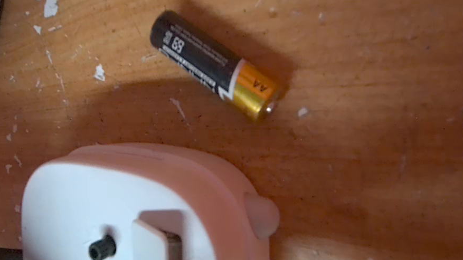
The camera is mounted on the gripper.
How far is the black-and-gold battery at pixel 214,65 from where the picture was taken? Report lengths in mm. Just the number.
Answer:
114
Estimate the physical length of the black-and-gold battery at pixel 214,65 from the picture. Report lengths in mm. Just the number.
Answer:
49
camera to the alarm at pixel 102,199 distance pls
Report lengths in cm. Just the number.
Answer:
11.0
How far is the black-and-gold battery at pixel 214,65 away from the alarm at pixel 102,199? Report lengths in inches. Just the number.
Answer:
2.1
